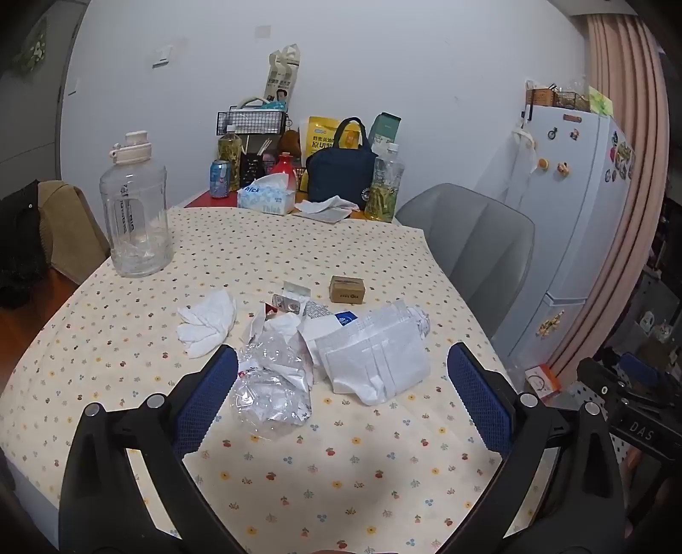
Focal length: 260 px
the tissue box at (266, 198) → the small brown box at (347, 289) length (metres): 0.385
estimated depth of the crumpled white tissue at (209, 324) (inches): 10.8
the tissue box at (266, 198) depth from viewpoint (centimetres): 62.5
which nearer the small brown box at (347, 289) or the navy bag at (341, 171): small brown box
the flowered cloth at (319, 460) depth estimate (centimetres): 17.8
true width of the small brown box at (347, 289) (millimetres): 52
